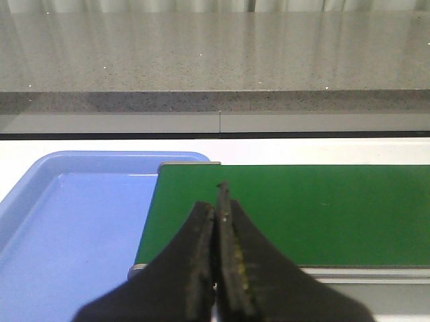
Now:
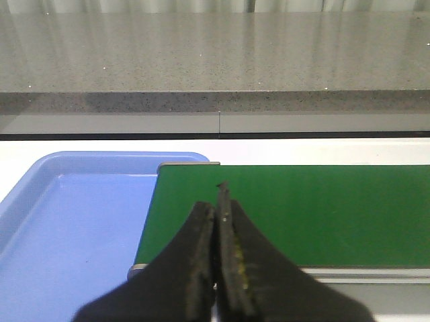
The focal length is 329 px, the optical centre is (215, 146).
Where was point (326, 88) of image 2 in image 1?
[327, 88]
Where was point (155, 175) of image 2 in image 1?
[155, 175]
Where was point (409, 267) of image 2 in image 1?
[410, 268]
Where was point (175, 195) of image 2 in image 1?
[175, 195]
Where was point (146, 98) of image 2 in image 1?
[146, 98]
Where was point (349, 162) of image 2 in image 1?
[349, 161]
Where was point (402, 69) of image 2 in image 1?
[403, 69]
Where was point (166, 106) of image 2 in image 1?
[166, 105]
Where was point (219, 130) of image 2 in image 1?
[219, 130]
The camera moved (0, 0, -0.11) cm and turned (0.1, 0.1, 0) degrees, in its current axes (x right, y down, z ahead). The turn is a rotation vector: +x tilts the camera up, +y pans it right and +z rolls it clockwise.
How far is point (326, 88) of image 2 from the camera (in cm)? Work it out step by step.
Same point in image 1: (327, 88)
Lens distortion: small
With the camera's turn undone = (327, 88) rotated by (-0.1, -0.1, 0) degrees = (326, 89)
Disparity in y = 89 - 88 = 1 px, too small to triangulate
Depth ~ 54.2 cm
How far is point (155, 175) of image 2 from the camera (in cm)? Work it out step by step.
Same point in image 1: (155, 175)
Lens distortion: small
With the camera's turn undone = (155, 175) rotated by (-0.1, -0.1, 0) degrees = (154, 176)
Disparity in x = 154 - 155 = -1 px, too small to triangulate
Depth ~ 50.4 cm
